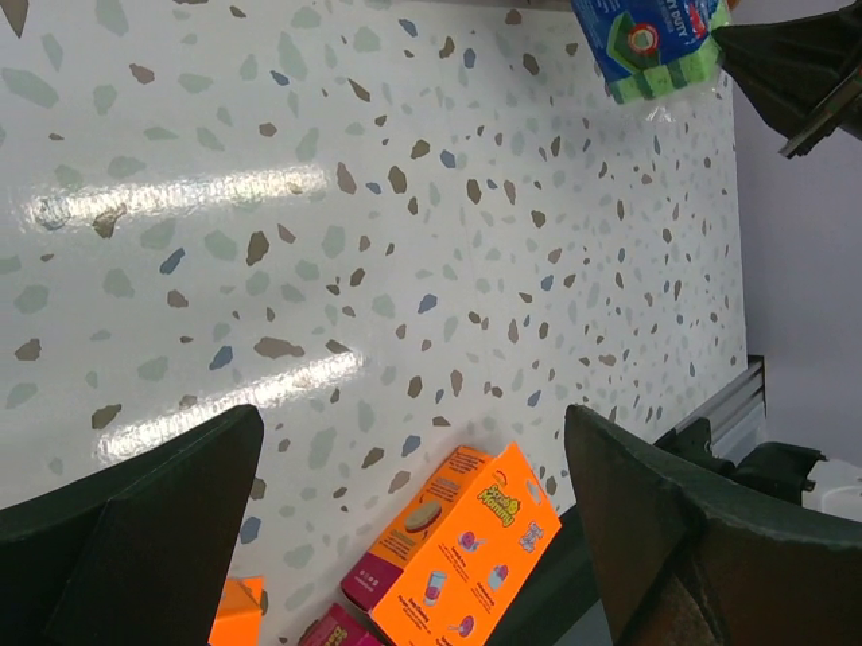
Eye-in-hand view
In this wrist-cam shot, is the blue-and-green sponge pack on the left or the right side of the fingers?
Right.
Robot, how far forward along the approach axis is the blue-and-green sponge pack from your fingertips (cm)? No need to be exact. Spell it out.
Twenty-seven centimetres.
